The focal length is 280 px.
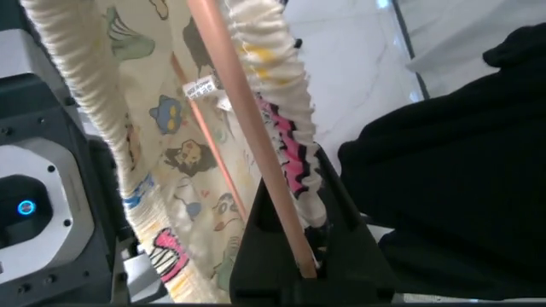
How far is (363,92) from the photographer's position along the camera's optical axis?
4.323 ft

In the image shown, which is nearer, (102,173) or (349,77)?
(102,173)

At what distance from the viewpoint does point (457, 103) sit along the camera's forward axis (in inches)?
20.71

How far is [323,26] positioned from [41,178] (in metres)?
1.294

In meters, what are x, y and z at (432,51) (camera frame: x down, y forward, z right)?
(-0.472, 1.258, 0.740)

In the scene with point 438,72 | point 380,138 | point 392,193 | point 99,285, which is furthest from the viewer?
point 438,72

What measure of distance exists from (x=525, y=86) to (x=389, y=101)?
37.88 inches

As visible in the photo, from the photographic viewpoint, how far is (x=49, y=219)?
0.298m

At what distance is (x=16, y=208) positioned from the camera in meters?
0.294

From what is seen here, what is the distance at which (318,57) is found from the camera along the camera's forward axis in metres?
1.279

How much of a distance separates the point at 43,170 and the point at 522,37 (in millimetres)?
735

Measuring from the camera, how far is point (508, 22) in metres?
1.012

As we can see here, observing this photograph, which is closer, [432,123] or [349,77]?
[432,123]

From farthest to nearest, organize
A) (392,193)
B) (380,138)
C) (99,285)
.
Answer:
(380,138)
(392,193)
(99,285)

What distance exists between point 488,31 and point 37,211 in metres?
1.459

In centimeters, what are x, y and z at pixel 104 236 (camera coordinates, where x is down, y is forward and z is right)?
(10.1, 33.5, -20.3)

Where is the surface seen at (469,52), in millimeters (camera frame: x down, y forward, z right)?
(-432, 1159, 843)

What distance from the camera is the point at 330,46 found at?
1.304 meters

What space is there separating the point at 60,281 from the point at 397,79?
1.470m

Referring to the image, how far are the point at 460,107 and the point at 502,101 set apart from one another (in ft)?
0.263

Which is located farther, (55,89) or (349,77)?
(349,77)

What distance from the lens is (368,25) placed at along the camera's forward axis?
1.372m

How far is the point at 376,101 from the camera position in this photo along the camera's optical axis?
1.330 m
